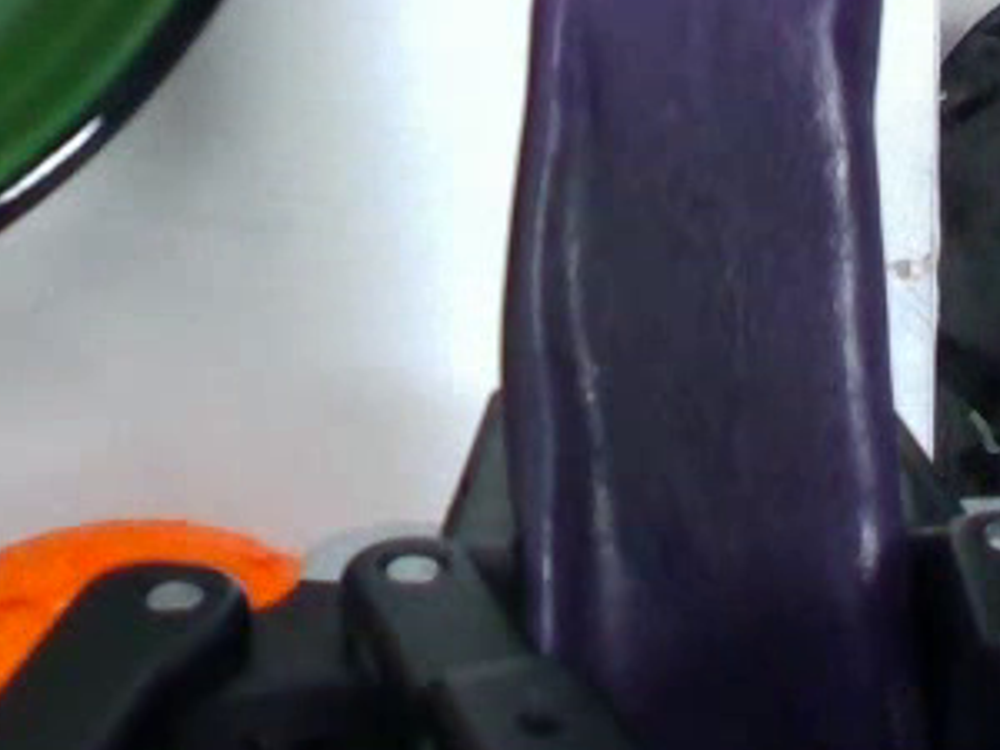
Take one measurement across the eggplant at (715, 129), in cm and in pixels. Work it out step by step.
Actual size ≈ 2.8 cm
Endpoints: (525, 134), (872, 126)
Size in pixels = √((872 - 525)² + (134 - 126)²) = 347 px
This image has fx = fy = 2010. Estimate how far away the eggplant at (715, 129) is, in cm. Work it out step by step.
Depth = focal length · actual size / size in pixels = 2010 · 2.8 / 347 = 16.2 cm
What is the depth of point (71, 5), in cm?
28.7
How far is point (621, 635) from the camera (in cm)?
15.2
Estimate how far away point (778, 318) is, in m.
0.16
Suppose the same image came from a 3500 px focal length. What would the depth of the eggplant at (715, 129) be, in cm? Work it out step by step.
Depth = focal length · actual size / size in pixels = 3500 · 2.8 / 347 = 28.2 cm
